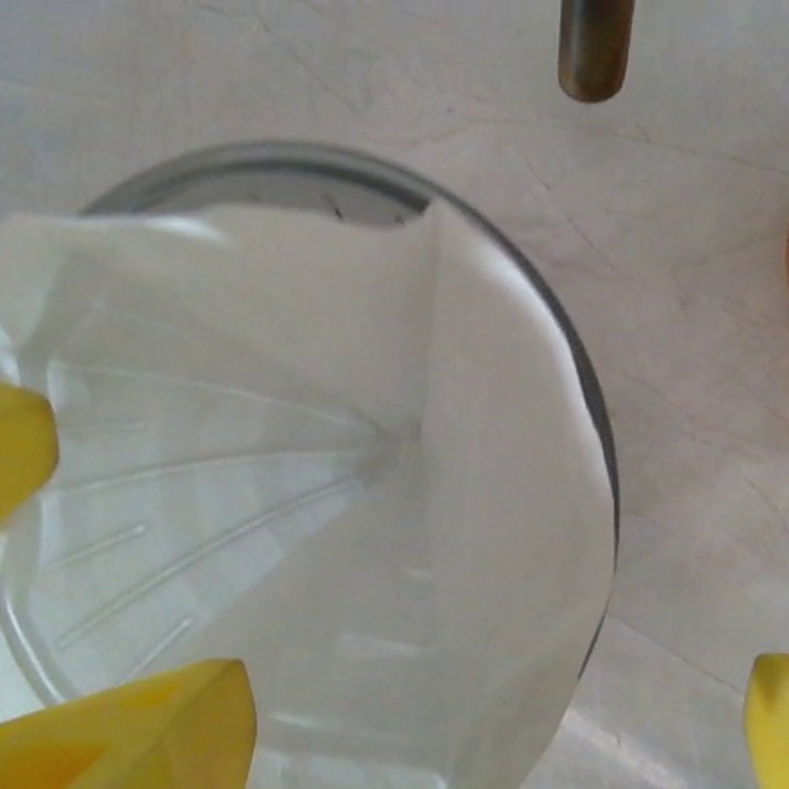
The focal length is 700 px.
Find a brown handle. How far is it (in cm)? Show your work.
Position in the image: (586, 63)
Edges: (559, 48), (627, 52)
Size in pixels = √((627 - 559)² + (52 - 48)²) = 68 px
True size ≈ 2.1 cm
Depth = focal length × true size / size in pixels = 700 × 2.1 / 68 = 21.6 cm
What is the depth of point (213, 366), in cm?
12.5
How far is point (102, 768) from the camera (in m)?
0.065
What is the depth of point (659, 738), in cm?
26.1
